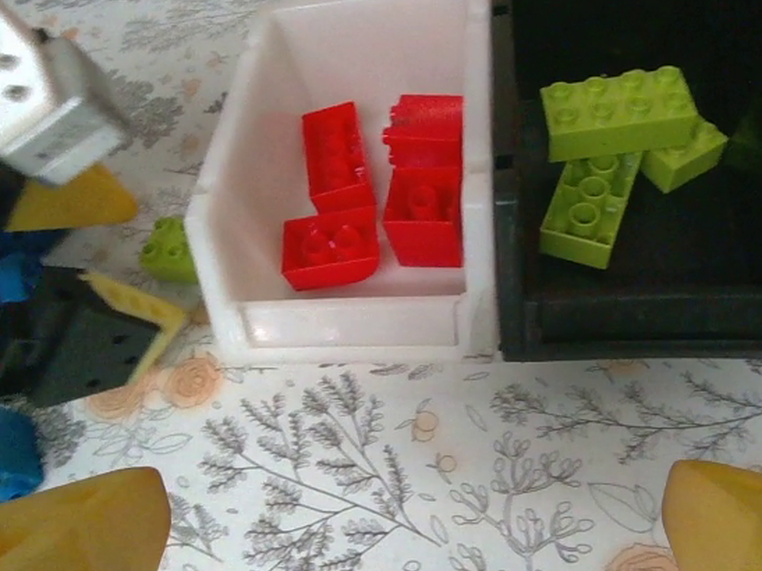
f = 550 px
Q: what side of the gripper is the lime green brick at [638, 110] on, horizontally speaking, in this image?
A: right
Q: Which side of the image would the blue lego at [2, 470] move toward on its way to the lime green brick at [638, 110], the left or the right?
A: right
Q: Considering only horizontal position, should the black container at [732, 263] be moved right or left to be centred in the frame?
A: left
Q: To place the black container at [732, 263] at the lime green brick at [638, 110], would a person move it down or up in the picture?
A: up
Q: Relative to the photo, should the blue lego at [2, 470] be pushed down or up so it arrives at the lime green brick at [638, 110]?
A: up
